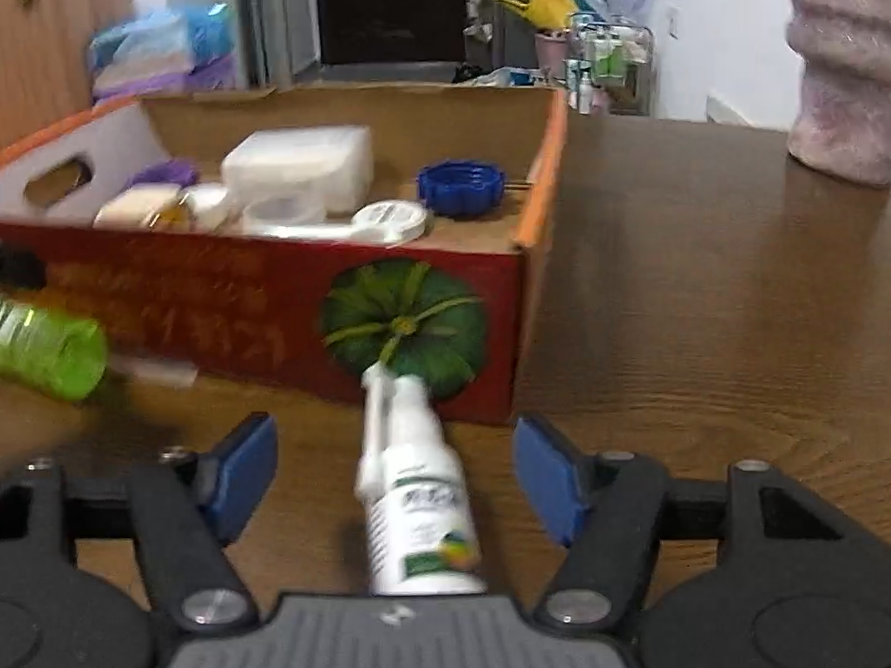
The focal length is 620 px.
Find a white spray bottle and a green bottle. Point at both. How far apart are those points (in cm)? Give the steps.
White spray bottle: pixel (415, 503), depth ≈ 15.5 cm
Green bottle: pixel (32, 341), depth ≈ 22.7 cm
Gap in the image plane ≈ 16.2 cm
Depth gap = 22.7 - 15.5 = 7.2 cm
Distance = √(gap in the image plane² + depth gap²) = √(16.2² + 7.2²) = 17.7 cm
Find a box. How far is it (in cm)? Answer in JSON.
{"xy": [273, 304], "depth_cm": 21.5}
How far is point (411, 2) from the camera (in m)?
4.340
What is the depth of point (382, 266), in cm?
19.4
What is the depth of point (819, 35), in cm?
38.5
